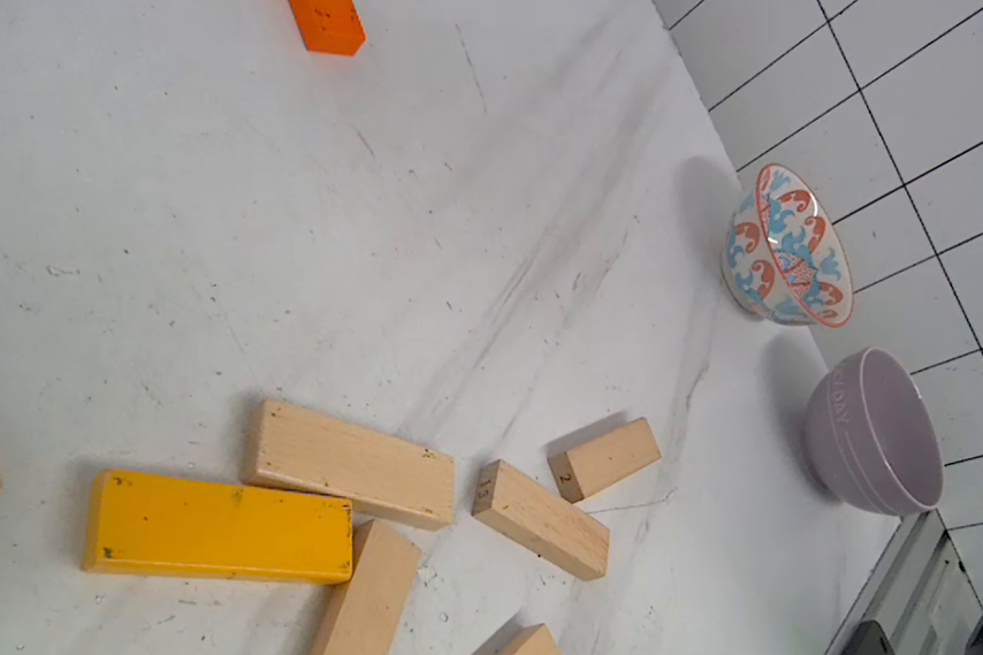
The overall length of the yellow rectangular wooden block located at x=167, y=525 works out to 9.1cm.
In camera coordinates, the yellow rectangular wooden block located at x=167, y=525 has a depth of 25.4cm.
